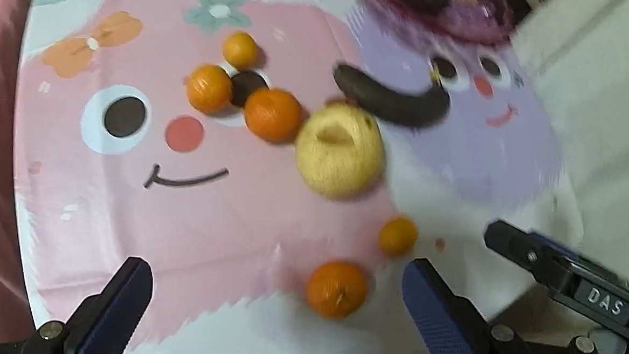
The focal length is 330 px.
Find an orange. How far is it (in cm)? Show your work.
Pixel: (336, 289)
Edge pixels: (310, 305), (363, 273)
Size in the image = √((363 − 310)² + (305 − 273)²) = 62 px
Physical size ≈ 4.5 cm
Depth = focal length × physical size / size in the image = 330 × 4.5 / 62 = 24.0 cm
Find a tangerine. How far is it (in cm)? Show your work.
Pixel: (208, 87)
Edge pixels: (208, 65), (208, 113)
Size in the image = 113 − 65 = 48 px
Physical size ≈ 4.0 cm
Depth = focal length × physical size / size in the image = 330 × 4.0 / 48 = 27.5 cm
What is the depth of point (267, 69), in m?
0.309
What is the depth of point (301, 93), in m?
0.307
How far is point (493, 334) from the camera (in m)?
0.068
